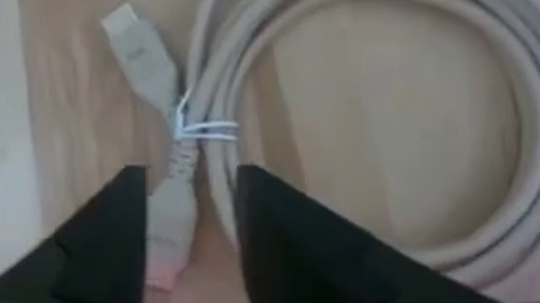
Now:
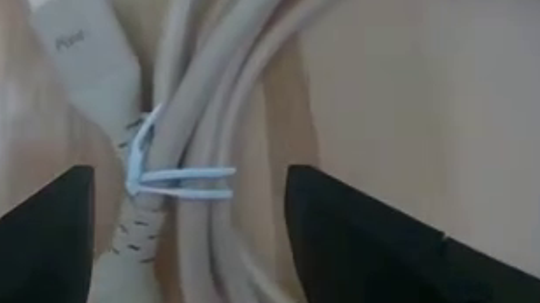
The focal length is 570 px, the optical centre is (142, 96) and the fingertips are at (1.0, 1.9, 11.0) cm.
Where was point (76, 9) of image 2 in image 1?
[137, 36]
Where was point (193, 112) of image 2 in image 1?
[212, 90]
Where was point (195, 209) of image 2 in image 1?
[216, 146]
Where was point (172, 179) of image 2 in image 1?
[202, 128]
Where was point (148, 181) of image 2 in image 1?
[187, 131]
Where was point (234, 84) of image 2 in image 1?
[234, 72]
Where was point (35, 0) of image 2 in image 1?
[112, 33]
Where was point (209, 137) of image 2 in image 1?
[221, 104]
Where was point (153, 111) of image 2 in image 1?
[187, 92]
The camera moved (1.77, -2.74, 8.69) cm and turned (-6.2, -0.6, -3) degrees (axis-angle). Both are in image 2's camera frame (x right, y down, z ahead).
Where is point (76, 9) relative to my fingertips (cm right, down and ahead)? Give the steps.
In image 1: (137, 36)
Lens distortion: small
Without the rotation = (137, 36) rotated by (6.2, 0.6, 3) degrees = (148, -27)
Shift in x = 148 - 76 = 72 px
Pixels from centre = 148 - 142 = 6 px
Depth = (focal length * move right - pixels from centre * move ahead) / shift = (570 * 1.77 - 6 * 8.69) / 72 = (1008.9 - 52.14) / 72 = 956.76 / 72 = 13.3 cm
Right of the camera = (x - centre x) * depth / focal length = (76 - 142) * 13.3 / 570 = -1.5 cm
Down from the camera = (y - centre y) * depth / focal length = (9 - 96) * 13.3 / 570 = -2.0 cm
Offset = (right, down, depth) - fingertips = (-1.5, -2.0, 13.3) - (1.0, 1.9, 11.0) = (-2.5, -3.9, 2.3) cm
Would the fingertips close on that exact spot? no
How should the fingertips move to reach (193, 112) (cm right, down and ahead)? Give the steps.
In image 1: (212, 90)
Lens distortion: small
Without the rotation = (212, 90) rotated by (6.2, 0.6, 3) degrees = (220, 32)
Shift in y = 32 - 112 = -80 px
Pixels from centre = 32 - 96 = -64 px
Depth = (focal length * move down - pixels from centre * move ahead) / shift = (570 * (-2.74) - (-64) * 8.69) / (-80) = (-1561.8 - (-556.16)) / (-80) = -1005.64 / (-80) = 12.6 cm
Right of the camera = (x - centre x) * depth / focal length = (193 - 142) * 12.6 / 570 = 1.1 cm
Down from the camera = (y - centre y) * depth / focal length = (112 - 96) * 12.6 / 570 = 0.4 cm
Offset = (right, down, depth) - fingertips = (1.1, 0.4, 12.6) - (1.0, 1.9, 11.0) = (0.1, -1.5, 1.6) cm
Would the fingertips close on that exact spot? no
